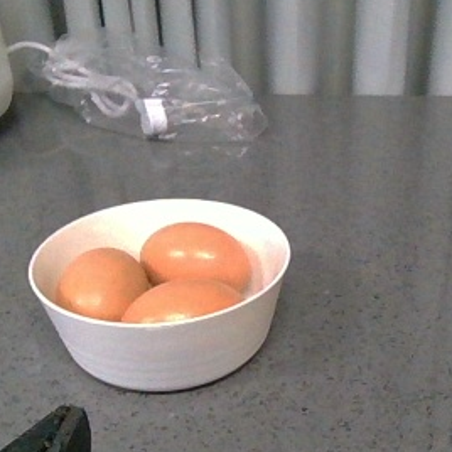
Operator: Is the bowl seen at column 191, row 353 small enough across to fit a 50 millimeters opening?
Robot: nope
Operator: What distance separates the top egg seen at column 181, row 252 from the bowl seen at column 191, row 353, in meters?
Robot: 0.071 meters
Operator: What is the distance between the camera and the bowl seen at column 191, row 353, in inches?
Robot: 10.8 inches
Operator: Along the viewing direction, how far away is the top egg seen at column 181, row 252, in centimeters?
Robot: 32.9 centimeters
